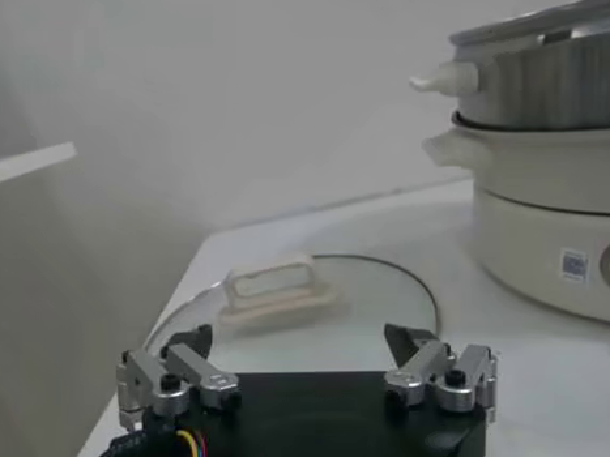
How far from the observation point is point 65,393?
0.878 m

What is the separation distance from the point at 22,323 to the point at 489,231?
2.826ft

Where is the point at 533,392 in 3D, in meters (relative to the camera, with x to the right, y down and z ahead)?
(0.148, 0.106, 0.288)

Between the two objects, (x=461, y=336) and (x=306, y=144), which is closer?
(x=461, y=336)

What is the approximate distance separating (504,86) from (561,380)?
20.2 centimetres

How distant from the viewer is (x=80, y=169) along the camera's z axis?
0.705 m

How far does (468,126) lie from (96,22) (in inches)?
22.34

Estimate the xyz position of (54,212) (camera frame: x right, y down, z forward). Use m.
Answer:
(-0.447, -0.029, 0.733)

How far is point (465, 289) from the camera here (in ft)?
1.356

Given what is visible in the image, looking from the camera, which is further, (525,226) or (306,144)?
(306,144)

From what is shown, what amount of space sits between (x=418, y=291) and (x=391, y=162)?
1.063ft

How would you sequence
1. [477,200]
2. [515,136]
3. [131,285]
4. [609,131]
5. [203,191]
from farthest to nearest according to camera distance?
[131,285] → [203,191] → [477,200] → [515,136] → [609,131]

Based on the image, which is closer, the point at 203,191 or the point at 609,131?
the point at 609,131

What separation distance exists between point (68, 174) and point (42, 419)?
58.3cm

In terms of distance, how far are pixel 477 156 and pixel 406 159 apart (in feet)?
1.161

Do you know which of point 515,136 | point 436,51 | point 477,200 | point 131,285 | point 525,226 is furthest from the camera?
point 131,285

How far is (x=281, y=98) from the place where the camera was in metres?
0.666

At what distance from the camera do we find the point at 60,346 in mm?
835

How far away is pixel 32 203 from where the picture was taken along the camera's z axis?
72.8 cm

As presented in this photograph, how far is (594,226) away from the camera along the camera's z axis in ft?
0.982

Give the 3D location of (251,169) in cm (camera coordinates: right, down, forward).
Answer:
(-8.9, -9.7, 70.5)

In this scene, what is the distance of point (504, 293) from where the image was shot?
15.51 inches

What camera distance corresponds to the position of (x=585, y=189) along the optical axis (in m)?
0.296
